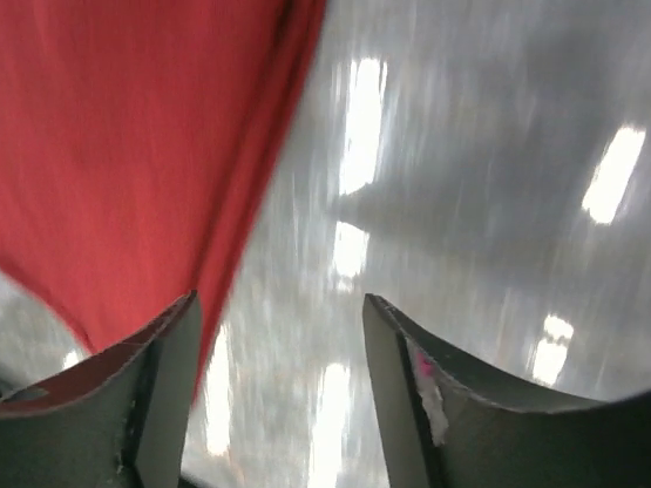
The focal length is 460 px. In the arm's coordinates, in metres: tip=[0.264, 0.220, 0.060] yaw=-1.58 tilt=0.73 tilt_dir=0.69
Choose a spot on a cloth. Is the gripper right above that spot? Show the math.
Cloth: at (106, 100)
Going straight down, the gripper lands at: (340, 259)
Offset right in the image: about -0.119 m
Offset up in the image: about 0.061 m
Image right, in the arm's axes = (cos(yaw), sin(yaw)) = (cos(-1.58), sin(-1.58)) = (-0.009, -1.000)
Image up, in the arm's axes = (-sin(yaw), cos(yaw)) = (1.000, -0.009)
Move = offset right * image right + offset up * image up = -0.119 * (-0.009, -1.000) + 0.061 * (1.000, -0.009) = (0.062, 0.118) m
Goal = tip + move = (0.264, 0.220) + (0.062, 0.118) = (0.326, 0.338) m
Length of the move = sqrt(0.062^2 + 0.118^2) = 0.133 m
Lined up (within 0.02 m)? 0.133 >= 0.02, so no
